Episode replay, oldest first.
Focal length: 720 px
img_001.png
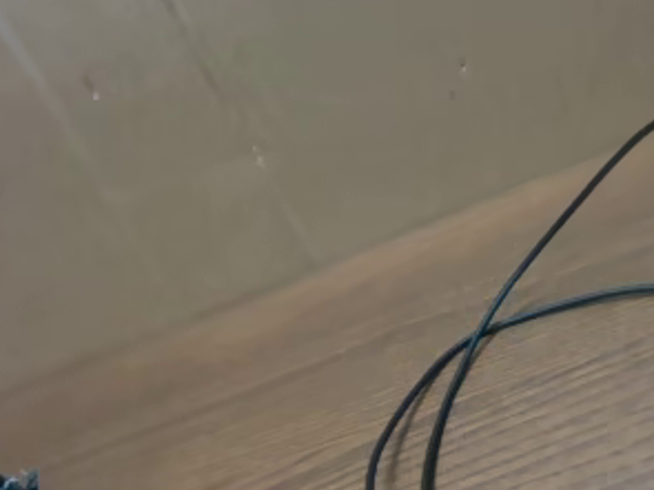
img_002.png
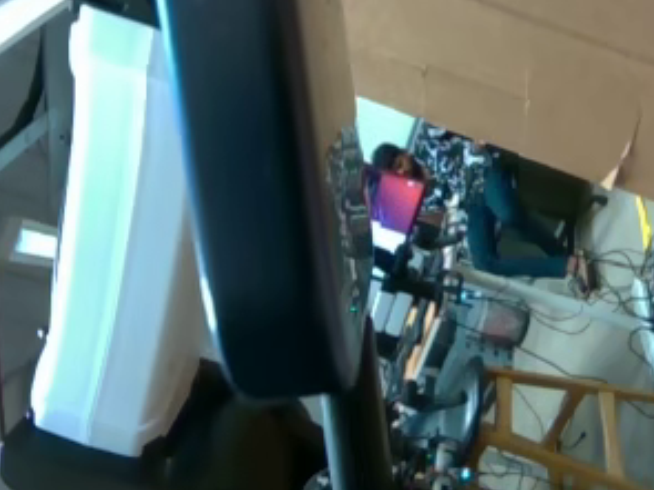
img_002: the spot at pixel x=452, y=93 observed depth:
0.799 metres
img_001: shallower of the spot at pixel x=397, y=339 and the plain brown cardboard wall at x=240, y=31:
The spot at pixel x=397, y=339
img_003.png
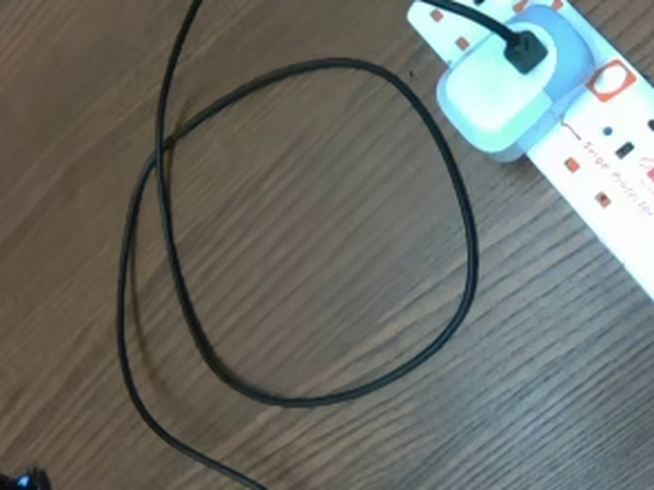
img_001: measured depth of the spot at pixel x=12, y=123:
0.653 metres
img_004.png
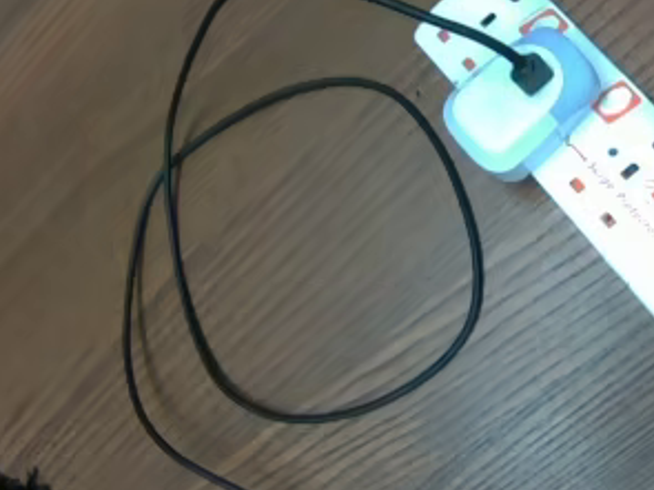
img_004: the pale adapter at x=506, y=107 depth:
0.329 metres
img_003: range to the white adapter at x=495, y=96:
0.326 metres
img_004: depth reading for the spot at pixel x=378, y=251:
0.411 metres
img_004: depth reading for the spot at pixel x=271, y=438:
0.426 metres
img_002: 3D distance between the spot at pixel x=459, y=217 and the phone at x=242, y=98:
3.528 metres
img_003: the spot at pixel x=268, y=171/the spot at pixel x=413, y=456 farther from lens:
The spot at pixel x=268, y=171
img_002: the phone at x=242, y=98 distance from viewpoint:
0.047 metres
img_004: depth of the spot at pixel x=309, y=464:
0.412 metres
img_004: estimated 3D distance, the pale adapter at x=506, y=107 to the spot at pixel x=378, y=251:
0.119 metres
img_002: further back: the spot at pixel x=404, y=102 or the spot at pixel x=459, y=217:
The spot at pixel x=459, y=217
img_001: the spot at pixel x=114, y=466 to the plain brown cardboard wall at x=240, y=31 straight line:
0.350 metres
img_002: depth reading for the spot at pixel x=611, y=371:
3.272 metres
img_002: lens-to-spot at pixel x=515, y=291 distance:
3.497 metres
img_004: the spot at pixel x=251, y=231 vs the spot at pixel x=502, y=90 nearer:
The spot at pixel x=502, y=90
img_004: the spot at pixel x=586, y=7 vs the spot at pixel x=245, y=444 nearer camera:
The spot at pixel x=586, y=7
